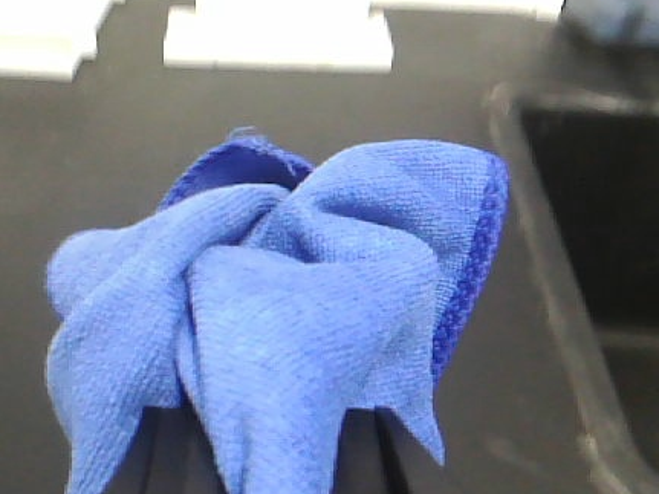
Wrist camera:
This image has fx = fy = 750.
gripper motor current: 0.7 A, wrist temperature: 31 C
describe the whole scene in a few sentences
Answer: A crumpled light blue cloth with darker blue stitched edging fills the middle of the view, with dark gripper fingers at the bottom. Behind it is a dark countertop with a recessed dark basin on the right. Blurry white objects sit along the top edge, and something bluish is in the top right corner.
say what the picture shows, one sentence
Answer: A bunched-up blue cloth with a darker blue edge is seen up close above a dark surface, at the dark gripper fingers.
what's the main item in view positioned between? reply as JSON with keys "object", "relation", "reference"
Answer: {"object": "blue cloth", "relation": "between", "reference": "dark gripper fingers"}
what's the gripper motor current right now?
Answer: The gripper motor current is 0.7 A.
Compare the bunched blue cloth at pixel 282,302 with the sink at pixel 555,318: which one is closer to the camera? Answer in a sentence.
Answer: Of the bunched blue cloth at pixel 282,302 and the sink at pixel 555,318, nearest the camera position is the bunched blue cloth.
